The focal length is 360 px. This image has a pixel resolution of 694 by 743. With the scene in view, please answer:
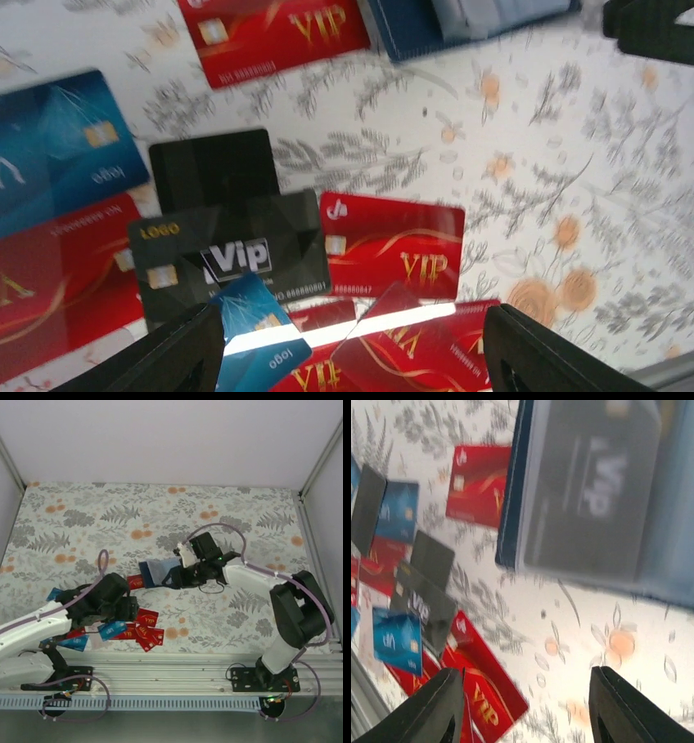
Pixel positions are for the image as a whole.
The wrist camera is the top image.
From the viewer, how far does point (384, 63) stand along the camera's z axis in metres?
0.19

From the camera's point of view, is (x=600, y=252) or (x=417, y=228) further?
(x=600, y=252)

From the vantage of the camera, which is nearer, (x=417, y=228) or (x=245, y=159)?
(x=245, y=159)

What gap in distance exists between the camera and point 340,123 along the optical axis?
0.18 metres

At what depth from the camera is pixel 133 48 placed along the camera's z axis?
155 millimetres

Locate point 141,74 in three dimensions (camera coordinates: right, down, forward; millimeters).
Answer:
(-92, -54, 156)

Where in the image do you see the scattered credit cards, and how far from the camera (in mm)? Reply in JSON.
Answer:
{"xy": [390, 255], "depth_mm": 190}

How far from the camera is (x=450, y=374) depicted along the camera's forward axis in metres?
0.20

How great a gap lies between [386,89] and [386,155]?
35mm

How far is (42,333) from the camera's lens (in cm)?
14.4

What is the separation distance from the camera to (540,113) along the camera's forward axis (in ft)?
0.73

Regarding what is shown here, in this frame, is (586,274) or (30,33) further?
(586,274)

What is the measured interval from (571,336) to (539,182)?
10.3 cm

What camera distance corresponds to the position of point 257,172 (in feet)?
0.56

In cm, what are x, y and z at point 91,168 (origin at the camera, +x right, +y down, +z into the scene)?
(-11.0, -1.1, 15.0)

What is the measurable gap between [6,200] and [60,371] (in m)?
0.07

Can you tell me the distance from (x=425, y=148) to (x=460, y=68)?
0.174 feet

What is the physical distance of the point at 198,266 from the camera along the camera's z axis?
0.16 meters
